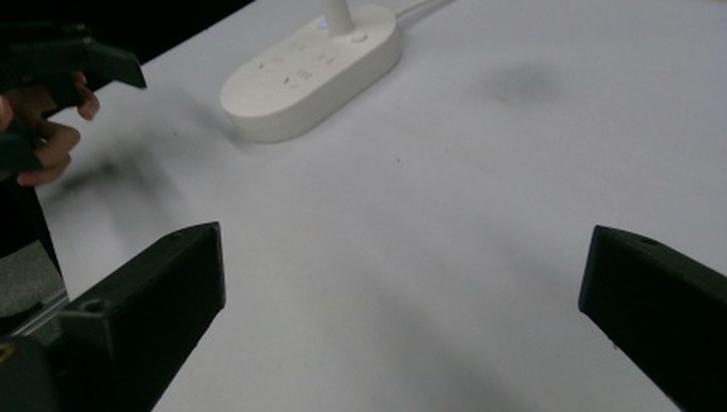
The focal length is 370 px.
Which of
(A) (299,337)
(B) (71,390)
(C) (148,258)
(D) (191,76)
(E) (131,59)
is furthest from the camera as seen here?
(D) (191,76)

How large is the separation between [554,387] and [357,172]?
0.571 ft

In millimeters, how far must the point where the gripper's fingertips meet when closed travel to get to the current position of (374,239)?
120

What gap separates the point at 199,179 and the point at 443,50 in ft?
0.799

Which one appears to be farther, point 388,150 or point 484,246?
point 388,150

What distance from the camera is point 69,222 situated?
31.6 cm

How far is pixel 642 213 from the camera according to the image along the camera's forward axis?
0.199 metres

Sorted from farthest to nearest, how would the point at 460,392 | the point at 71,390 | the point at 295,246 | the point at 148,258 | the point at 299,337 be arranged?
the point at 295,246 → the point at 299,337 → the point at 460,392 → the point at 148,258 → the point at 71,390

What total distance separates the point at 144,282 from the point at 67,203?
35.1cm

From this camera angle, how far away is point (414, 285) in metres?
0.206

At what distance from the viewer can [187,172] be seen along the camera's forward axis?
1.048 feet

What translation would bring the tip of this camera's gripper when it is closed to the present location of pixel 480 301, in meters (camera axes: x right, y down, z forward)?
(0.052, 0.043, 0.080)

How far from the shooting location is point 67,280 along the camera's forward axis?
0.274 m

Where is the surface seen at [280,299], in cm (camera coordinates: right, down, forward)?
(-4.9, 5.6, 22.2)

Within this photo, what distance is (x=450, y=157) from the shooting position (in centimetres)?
25.8

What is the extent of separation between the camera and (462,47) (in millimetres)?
336

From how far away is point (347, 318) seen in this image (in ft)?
0.670

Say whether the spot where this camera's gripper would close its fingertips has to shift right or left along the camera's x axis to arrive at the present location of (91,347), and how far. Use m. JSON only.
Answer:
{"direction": "left", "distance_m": 0.050}

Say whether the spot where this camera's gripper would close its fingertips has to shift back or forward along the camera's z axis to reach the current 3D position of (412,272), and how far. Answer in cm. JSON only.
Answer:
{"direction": "forward", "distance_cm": 10.0}

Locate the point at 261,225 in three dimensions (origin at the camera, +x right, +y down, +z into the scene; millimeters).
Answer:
(-71, 14, 261)

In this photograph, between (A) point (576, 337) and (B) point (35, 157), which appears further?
(B) point (35, 157)

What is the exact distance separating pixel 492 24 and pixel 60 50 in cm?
35.0

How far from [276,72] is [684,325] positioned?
322 mm

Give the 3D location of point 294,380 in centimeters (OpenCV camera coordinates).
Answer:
(-3.5, 9.0, 19.1)

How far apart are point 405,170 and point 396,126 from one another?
48 mm

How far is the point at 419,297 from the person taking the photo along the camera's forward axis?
201 millimetres

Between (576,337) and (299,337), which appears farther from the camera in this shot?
(299,337)
